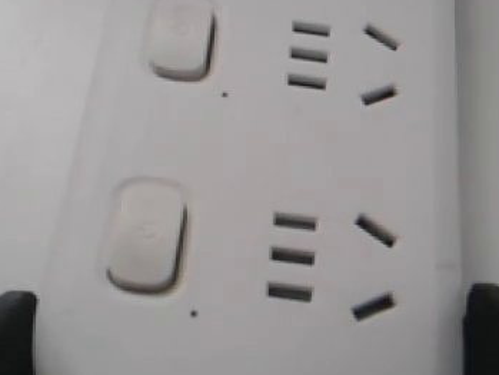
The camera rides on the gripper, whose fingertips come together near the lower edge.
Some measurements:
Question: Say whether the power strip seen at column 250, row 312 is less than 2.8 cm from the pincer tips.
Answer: yes

